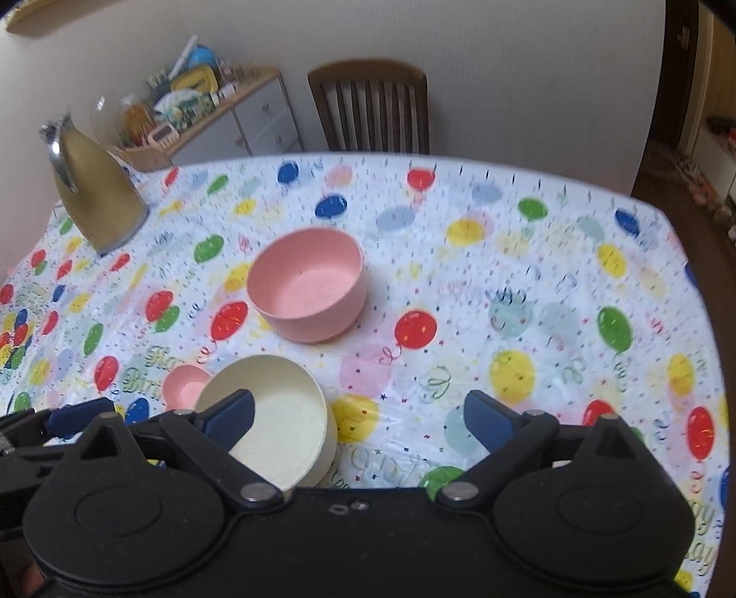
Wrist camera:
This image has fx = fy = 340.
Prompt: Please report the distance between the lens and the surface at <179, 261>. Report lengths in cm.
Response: Approx. 43.1 centimetres.

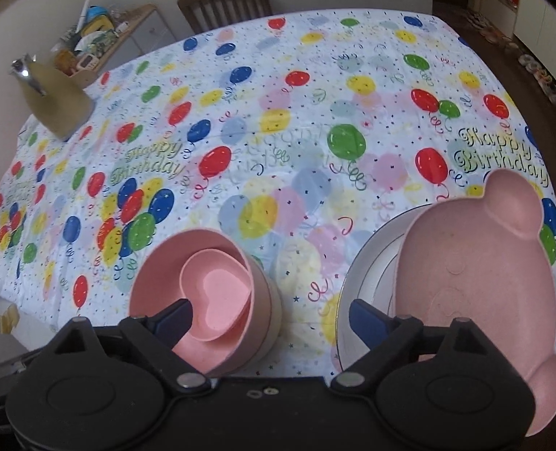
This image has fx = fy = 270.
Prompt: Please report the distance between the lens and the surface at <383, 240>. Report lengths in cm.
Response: Approx. 21.3 centimetres.

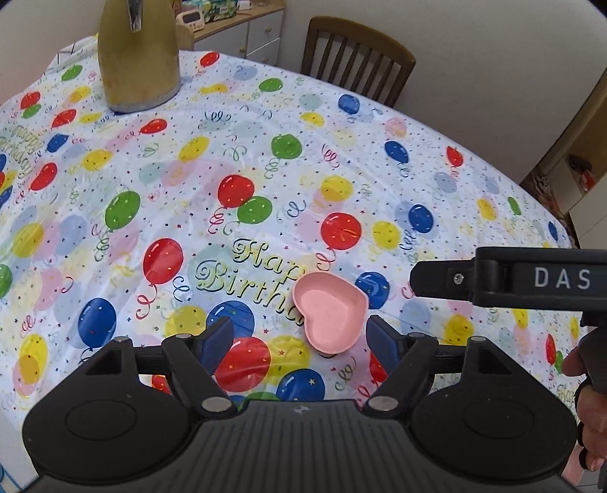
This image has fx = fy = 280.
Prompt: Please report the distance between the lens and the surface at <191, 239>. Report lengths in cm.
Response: Approx. 26.9 centimetres.

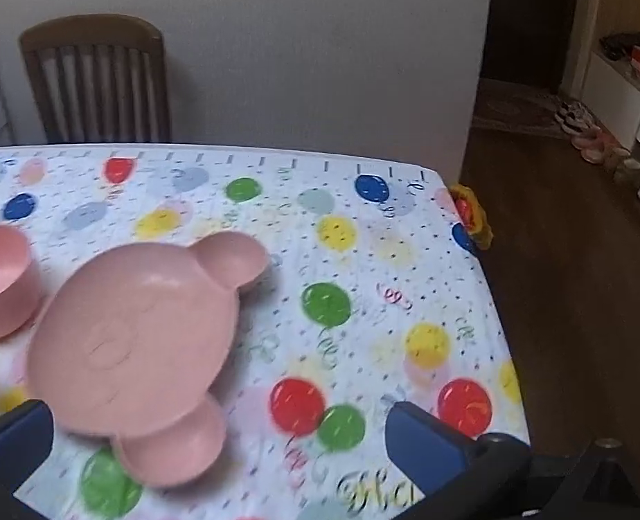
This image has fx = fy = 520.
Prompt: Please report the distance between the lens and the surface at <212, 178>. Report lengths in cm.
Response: Approx. 56.1 centimetres.

